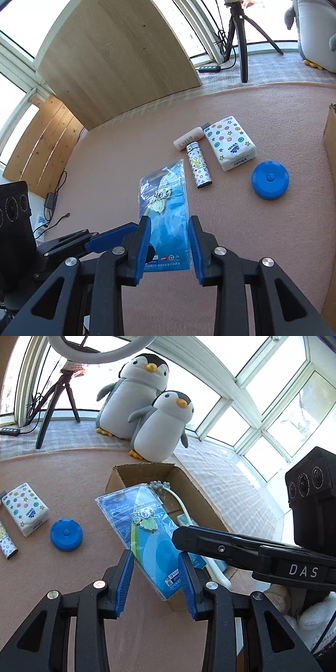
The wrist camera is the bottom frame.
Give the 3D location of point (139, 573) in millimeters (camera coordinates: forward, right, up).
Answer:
(228, -43, -109)

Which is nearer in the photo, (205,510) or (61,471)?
(61,471)

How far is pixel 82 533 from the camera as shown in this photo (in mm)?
206

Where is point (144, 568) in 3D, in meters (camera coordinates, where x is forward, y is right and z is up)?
(0.120, -0.019, -0.052)

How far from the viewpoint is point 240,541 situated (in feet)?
0.297

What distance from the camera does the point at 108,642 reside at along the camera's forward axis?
0.136 meters

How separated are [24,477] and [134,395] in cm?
34.0

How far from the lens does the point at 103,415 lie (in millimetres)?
388

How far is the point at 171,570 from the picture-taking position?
13.0cm

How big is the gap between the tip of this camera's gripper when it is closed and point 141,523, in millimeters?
30

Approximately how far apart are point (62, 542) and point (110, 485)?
0.422 feet

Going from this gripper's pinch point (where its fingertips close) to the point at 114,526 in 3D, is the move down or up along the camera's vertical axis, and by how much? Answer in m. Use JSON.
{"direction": "up", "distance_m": 0.023}

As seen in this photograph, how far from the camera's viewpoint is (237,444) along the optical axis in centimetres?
137.8

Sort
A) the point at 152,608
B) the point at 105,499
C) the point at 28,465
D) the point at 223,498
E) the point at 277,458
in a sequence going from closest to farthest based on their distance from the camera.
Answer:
1. the point at 105,499
2. the point at 152,608
3. the point at 28,465
4. the point at 223,498
5. the point at 277,458

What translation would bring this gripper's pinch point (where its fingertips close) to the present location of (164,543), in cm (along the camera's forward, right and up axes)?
(1.3, 0.8, 0.6)

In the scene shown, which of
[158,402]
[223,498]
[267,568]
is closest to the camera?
[267,568]

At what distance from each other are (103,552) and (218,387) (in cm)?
83.3

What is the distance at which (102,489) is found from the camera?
292mm

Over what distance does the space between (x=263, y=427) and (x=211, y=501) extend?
1.293 m

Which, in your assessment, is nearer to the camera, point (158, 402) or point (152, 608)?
point (152, 608)

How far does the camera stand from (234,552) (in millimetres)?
90

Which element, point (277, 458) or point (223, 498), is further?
point (277, 458)

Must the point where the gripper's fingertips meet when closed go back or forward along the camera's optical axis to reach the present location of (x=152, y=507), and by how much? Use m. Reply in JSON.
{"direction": "forward", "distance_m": 0.027}

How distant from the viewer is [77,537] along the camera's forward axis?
197mm

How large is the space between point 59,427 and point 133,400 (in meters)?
0.227

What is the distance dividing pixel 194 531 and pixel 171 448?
1.142 ft

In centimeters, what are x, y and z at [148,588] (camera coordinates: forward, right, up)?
(21.9, -2.8, -12.9)
